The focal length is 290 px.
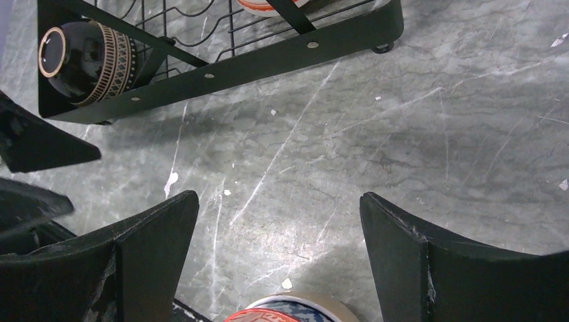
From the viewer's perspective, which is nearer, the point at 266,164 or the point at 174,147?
the point at 266,164

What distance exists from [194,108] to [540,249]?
32.6 cm

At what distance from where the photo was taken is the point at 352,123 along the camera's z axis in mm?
247

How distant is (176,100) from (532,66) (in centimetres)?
30.6

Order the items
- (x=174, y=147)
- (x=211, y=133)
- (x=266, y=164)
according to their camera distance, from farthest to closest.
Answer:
(x=174, y=147) > (x=211, y=133) > (x=266, y=164)

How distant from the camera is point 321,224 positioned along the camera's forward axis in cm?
25.4

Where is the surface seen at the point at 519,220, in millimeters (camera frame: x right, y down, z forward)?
(154, 41, 194)

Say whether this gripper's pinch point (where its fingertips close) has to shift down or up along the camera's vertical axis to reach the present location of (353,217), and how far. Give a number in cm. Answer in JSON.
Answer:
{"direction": "down", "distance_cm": 3.0}

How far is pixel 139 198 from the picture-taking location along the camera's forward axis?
360 millimetres

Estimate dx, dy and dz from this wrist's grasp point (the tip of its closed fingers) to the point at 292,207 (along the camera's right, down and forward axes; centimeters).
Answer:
(0.8, 2.5, 11.8)

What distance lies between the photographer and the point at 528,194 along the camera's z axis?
19.2 cm

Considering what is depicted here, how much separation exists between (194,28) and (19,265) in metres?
0.337

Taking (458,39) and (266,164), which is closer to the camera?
(458,39)

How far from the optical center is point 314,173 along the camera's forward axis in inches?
10.24

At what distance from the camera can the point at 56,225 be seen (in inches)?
17.23

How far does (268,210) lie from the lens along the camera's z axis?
0.278 meters

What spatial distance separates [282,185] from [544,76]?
211 millimetres

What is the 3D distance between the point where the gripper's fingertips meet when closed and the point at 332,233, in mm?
117

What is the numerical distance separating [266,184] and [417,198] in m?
0.135

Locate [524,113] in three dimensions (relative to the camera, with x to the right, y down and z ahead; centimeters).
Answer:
(16.0, -3.2, 19.6)

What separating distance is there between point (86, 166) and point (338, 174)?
0.372 metres

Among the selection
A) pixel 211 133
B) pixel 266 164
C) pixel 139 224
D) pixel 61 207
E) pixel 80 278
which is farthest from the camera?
pixel 211 133

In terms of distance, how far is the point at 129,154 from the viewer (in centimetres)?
37.4

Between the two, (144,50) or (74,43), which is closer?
(74,43)

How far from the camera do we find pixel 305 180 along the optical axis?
0.263 metres

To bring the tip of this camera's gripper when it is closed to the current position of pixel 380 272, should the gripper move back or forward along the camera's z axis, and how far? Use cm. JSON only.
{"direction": "back", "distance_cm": 3.5}

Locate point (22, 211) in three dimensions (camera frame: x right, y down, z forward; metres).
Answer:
(-0.184, 0.036, 0.198)
